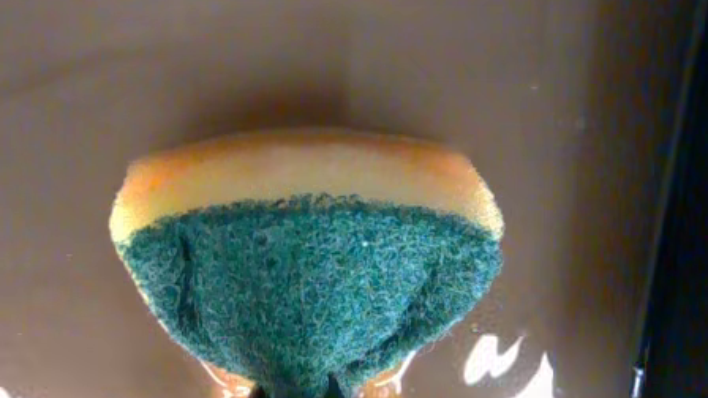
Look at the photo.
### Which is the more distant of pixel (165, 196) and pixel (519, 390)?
Pixel (519, 390).

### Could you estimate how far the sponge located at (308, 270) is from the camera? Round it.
8cm.

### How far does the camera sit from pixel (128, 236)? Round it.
8cm.

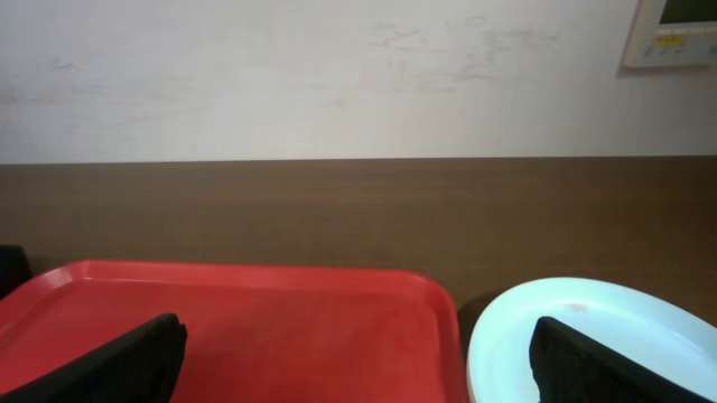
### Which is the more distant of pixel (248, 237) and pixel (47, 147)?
Pixel (47, 147).

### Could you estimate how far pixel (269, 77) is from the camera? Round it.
57cm.

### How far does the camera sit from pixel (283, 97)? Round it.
58cm.

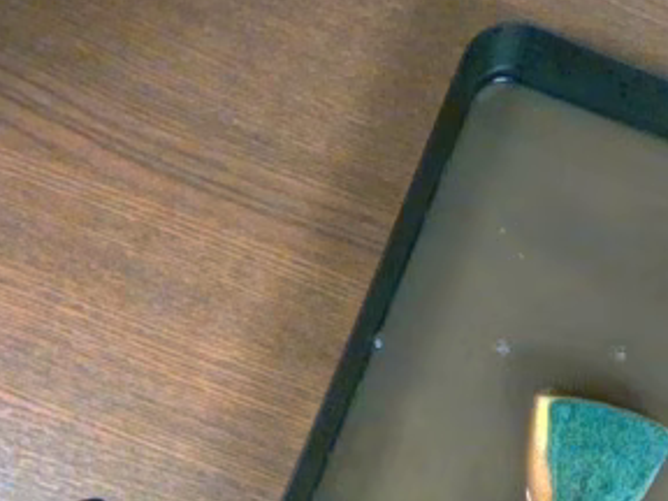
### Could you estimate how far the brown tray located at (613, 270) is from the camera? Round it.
32cm.

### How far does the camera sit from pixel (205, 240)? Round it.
33cm.

